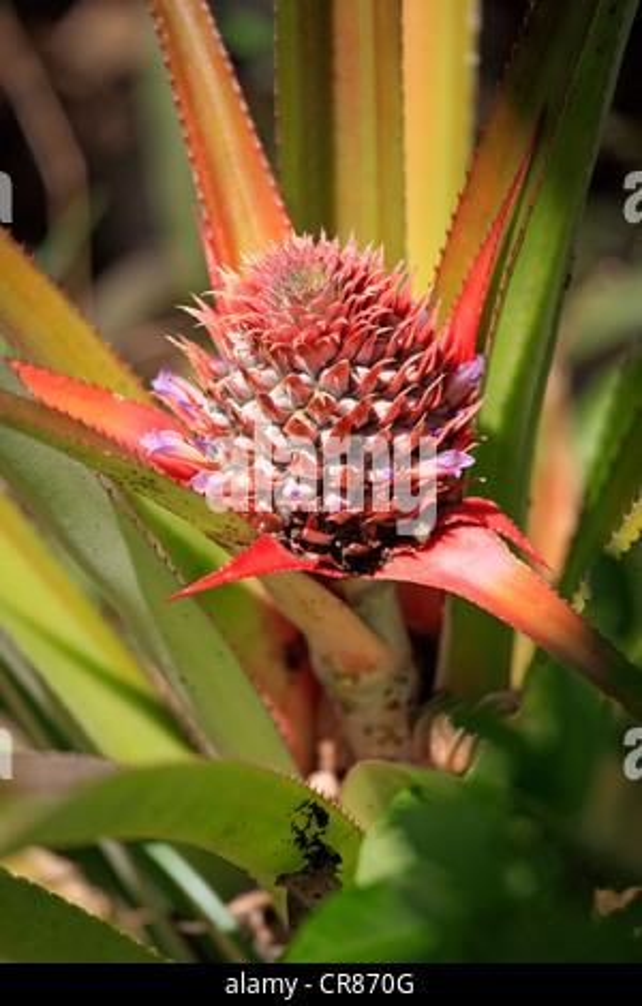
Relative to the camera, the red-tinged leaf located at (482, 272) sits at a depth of 46.2 centimetres.
